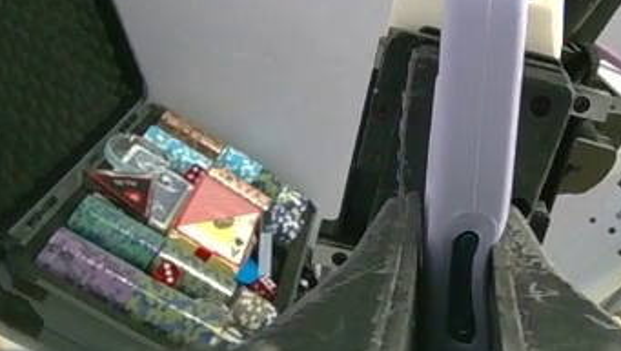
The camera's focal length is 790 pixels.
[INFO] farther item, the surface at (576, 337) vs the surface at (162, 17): The surface at (162, 17).
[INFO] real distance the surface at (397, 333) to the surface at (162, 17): 0.799 metres.
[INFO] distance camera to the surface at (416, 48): 0.251 metres.
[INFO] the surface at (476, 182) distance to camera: 0.111 metres.
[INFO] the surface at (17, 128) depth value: 0.648 metres.
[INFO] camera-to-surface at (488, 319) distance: 0.113 metres.
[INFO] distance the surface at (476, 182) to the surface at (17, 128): 0.589 metres.
